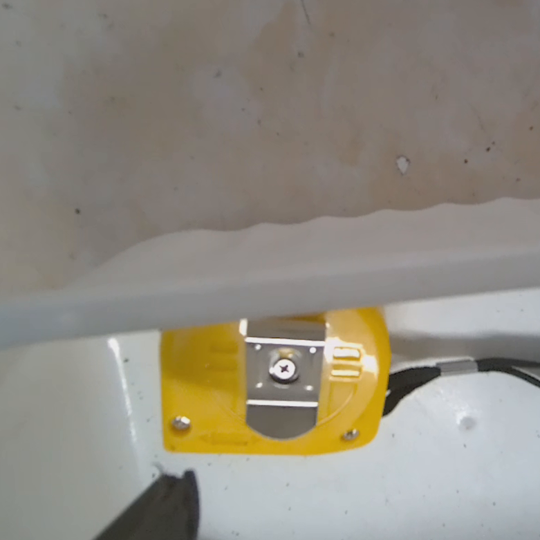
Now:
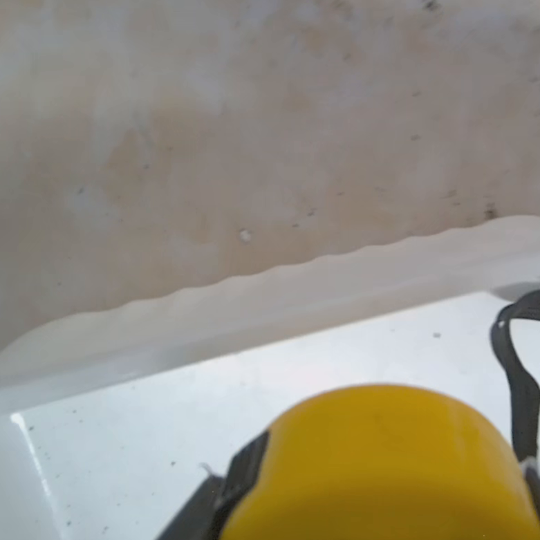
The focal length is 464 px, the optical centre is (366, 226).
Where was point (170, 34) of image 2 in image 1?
out of view
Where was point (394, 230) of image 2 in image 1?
out of view
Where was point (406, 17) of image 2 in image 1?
out of view
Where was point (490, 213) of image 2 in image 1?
out of view
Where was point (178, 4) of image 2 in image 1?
out of view
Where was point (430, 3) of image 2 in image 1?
out of view
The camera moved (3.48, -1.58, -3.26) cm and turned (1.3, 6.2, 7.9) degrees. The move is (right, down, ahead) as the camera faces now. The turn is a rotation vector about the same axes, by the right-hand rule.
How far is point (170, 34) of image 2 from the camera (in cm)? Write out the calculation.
Same point in image 1: out of view, so can't triangulate
Estimated depth ≈ 13.4 cm
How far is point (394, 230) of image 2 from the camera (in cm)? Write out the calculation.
Same point in image 1: out of view, so can't triangulate
Estimated depth ≈ 16.5 cm
